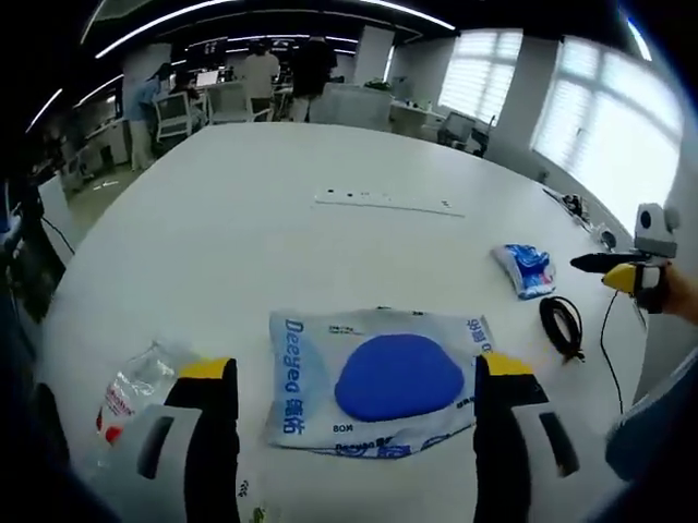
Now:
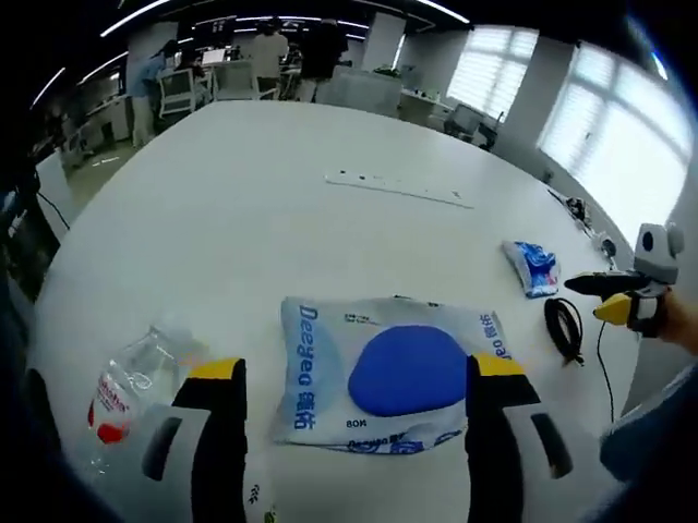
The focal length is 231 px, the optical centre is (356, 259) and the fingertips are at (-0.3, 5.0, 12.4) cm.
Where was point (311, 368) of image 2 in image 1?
[298, 377]
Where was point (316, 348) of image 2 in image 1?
[303, 358]
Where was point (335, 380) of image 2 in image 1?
[321, 388]
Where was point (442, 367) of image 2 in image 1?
[428, 373]
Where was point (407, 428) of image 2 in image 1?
[394, 433]
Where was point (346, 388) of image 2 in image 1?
[332, 395]
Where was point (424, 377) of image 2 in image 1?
[409, 383]
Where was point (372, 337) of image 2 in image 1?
[356, 346]
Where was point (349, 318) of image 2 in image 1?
[333, 330]
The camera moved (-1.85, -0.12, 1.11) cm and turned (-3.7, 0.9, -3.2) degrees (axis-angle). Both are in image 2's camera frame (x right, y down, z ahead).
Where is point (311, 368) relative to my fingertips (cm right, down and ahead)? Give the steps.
Match in image 1: (298, 377)
Lens distortion: too large to triangulate
Estimated depth ≈ 13.7 cm
Right of the camera ≈ -2.9 cm
Down from the camera ≈ 7.2 cm
Offset = (right, down, depth) - fingertips = (-2.9, 7.2, 13.7) - (-0.3, 5.0, 12.4) = (-2.6, 2.2, 1.3) cm
Is that point where the fingertips would close? no
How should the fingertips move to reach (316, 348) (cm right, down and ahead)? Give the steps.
Match in image 1: (303, 358)
Lens distortion: too large to triangulate
Estimated depth ≈ 14.6 cm
Right of the camera ≈ -2.7 cm
Down from the camera ≈ 6.0 cm
Offset = (right, down, depth) - fingertips = (-2.7, 6.0, 14.6) - (-0.3, 5.0, 12.4) = (-2.4, 1.0, 2.2) cm
Is that point where the fingertips would close? no
